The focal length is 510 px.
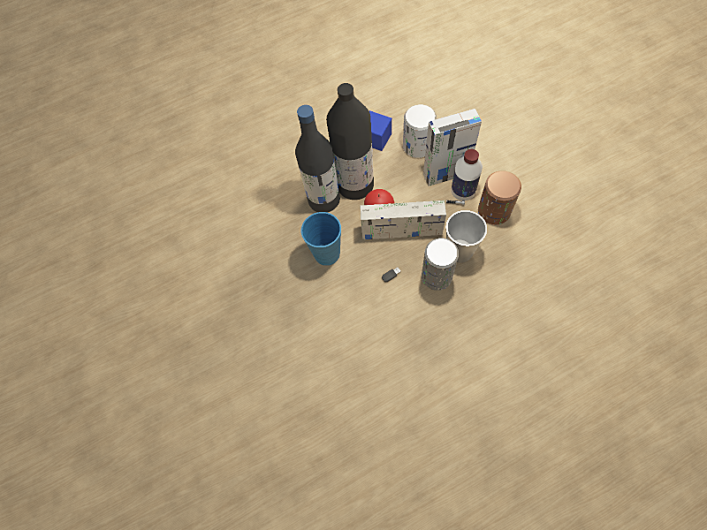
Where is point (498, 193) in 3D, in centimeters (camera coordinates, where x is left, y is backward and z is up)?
(-30.1, -105.9, 14.7)

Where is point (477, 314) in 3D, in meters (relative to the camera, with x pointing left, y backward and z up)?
(-0.259, -1.067, -0.102)

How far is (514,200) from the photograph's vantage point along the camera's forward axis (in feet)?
3.52

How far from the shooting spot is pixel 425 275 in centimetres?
105.7

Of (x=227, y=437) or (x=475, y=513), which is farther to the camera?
(x=227, y=437)

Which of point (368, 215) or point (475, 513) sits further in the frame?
point (368, 215)

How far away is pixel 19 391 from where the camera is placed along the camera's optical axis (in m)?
1.06

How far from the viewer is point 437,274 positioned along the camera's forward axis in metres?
1.01

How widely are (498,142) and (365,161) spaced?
1.229ft

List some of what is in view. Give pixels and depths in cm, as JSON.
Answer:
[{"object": "cup", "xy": [466, 232], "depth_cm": 111.1}, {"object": "cube", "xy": [380, 130], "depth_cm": 121.0}, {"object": "bottle", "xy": [316, 164], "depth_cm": 102.5}, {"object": "box", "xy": [403, 219], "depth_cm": 108.1}]

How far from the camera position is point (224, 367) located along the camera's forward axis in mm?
1054

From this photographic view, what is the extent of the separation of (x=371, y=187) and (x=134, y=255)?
0.57 metres

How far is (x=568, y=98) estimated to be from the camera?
1.29 meters

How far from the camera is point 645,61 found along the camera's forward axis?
1.32 meters

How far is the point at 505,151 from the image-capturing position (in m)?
1.23

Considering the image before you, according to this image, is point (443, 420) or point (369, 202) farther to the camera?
point (369, 202)

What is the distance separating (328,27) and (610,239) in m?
0.94

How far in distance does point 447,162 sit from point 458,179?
48 millimetres
